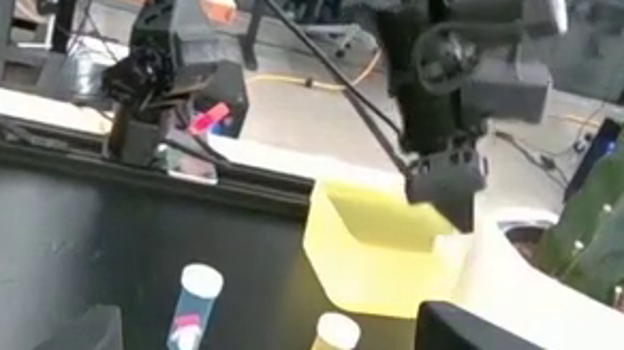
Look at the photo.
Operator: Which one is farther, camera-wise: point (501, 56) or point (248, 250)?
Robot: point (248, 250)
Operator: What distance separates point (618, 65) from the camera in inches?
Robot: approx. 194.2 in
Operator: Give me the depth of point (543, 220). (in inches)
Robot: approx. 19.9 in
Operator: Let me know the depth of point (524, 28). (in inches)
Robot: approx. 18.9 in
